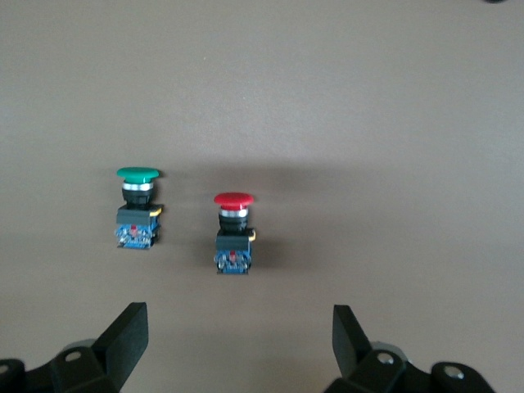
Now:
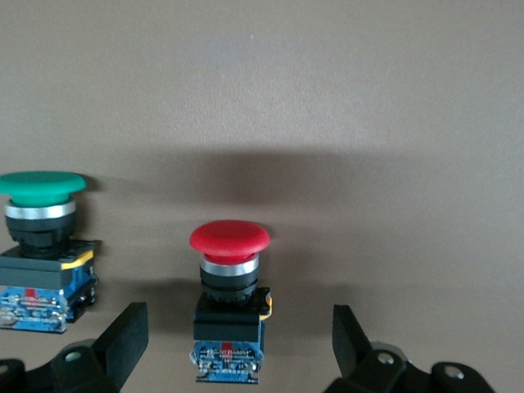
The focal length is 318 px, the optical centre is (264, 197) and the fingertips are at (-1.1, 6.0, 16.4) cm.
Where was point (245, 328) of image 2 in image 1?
[242, 243]
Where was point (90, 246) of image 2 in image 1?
[159, 206]
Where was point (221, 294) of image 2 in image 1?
[229, 226]
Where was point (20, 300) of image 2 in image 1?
[128, 231]
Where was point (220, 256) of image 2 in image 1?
[229, 206]
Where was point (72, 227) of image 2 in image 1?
[151, 196]
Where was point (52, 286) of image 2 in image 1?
[145, 224]
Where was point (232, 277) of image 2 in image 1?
[234, 218]
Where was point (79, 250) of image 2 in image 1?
[155, 207]
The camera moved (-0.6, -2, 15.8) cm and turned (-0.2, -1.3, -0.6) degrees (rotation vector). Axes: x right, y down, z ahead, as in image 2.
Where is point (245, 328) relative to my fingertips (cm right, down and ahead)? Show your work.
Same point in image 1: (242, 243)
Lens distortion: small
Corrected for the turn = (242, 243) rotated by (0.2, 1.3, 0.6) degrees = (249, 242)
Disparity in y = 242 − 328 = -86 px
Pixels from centre = 242 − 197 = 45 px
Depth = (focal length × move down − pixels from centre × move ahead) / disparity = (318 × (-2) − 45 × 15.8) / (-86) = (-636 − 711) / (-86) = -1347 / (-86) = 15.7 cm
Right of the camera = (x − centre x) × depth / focal length = (245 − 264) × 15.7 / 318 = -0.9 cm
Down from the camera = (y − centre y) × depth / focal length = (328 − 197) × 15.7 / 318 = 6.5 cm
Offset = (right, down, depth) − fingertips = (-0.9, 6.5, 15.7) − (-1.1, 6.0, 16.4) = (0.2, 0.5, -0.7) cm
Between the fingers? yes
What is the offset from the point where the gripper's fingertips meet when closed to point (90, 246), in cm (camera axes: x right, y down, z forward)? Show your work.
Same point in image 1: (159, 206)
Lens distortion: small
Corrected for the turn = (159, 206) rotated by (0.2, 1.3, 0.6) degrees = (167, 204)
Disparity in x = 167 − 90 = 77 px
Pixels from centre = 167 − 264 = -97 px
Depth = (focal length × move right − pixels from centre × move ahead) / disparity = (318 × (-0.6) − (-97) × 15.8) / 77 = (-190.8 − (-1532.6)) / 77 = 1341.8 / 77 = 17.4 cm
Right of the camera = (x − centre x) × depth / focal length = (90 − 264) × 17.4 / 318 = -9.5 cm
Down from the camera = (y − centre y) × depth / focal length = (246 − 197) × 17.4 / 318 = 2.7 cm
Offset = (right, down, depth) − fingertips = (-9.5, 2.7, 17.4) − (-1.1, 6.0, 16.4) = (-8.4, -3.3, 1.0) cm
Between the fingers? no
